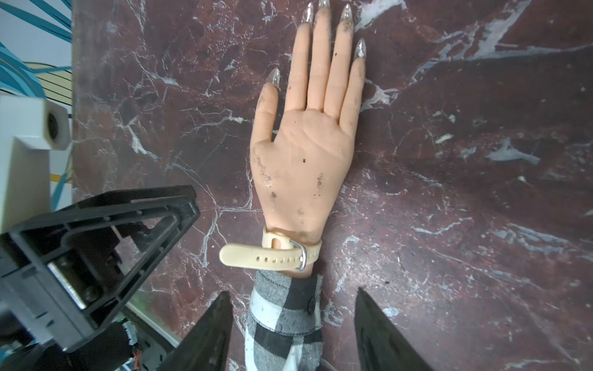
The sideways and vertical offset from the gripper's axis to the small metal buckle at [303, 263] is 0.8 centimeters right and 3.5 centimeters down.
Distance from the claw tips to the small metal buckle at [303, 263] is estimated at 6.5 centimeters.
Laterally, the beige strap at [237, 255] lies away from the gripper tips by 3.6 centimeters left.
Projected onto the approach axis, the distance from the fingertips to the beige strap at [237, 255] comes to 3.9 centimeters.
